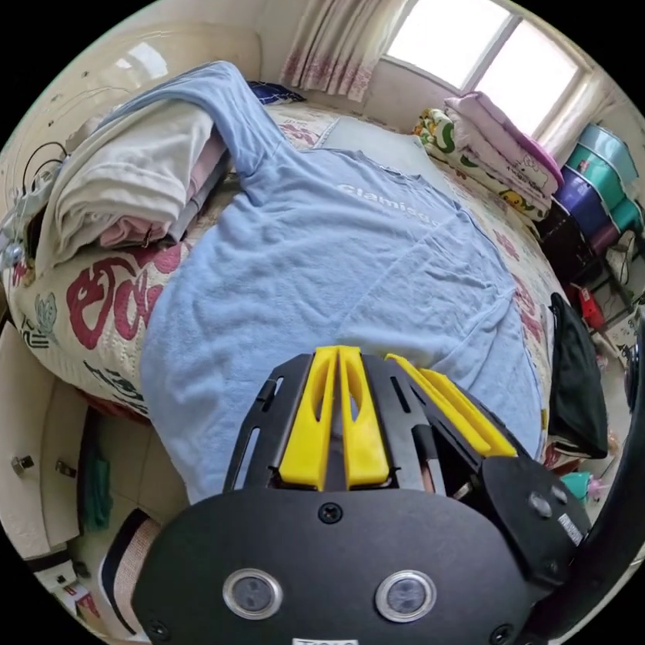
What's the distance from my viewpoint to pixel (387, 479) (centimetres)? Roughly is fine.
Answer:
6
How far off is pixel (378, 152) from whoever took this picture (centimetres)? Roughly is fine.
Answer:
61
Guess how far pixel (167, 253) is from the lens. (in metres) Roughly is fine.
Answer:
0.23
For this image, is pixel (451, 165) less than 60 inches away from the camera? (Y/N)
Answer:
Y.
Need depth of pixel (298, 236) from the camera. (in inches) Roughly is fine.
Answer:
11
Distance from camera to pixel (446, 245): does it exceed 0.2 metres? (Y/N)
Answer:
Y.
